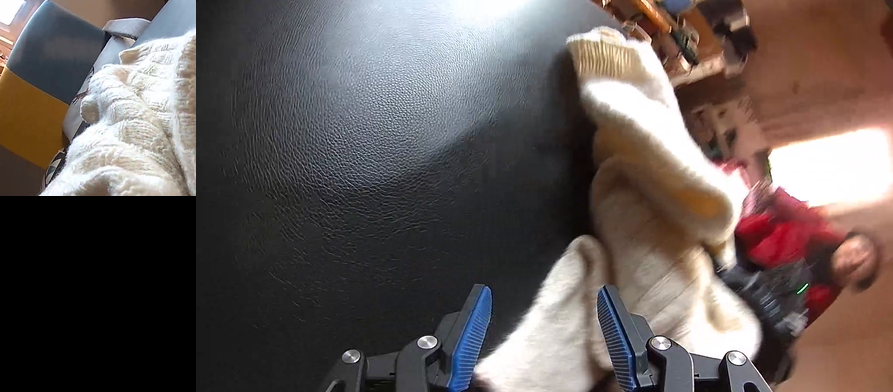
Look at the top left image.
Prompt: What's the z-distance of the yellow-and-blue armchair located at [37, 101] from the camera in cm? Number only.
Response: 99.3

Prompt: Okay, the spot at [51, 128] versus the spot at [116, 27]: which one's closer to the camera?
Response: spot at [116, 27]

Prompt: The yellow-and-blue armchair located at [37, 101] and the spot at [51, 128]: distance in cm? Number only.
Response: 13.8

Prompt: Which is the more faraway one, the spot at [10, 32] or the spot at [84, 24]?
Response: spot at [10, 32]

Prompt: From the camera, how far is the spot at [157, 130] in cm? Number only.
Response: 12.3

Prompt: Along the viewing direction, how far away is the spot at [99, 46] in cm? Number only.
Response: 93.9

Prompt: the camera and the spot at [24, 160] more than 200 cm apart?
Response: No.

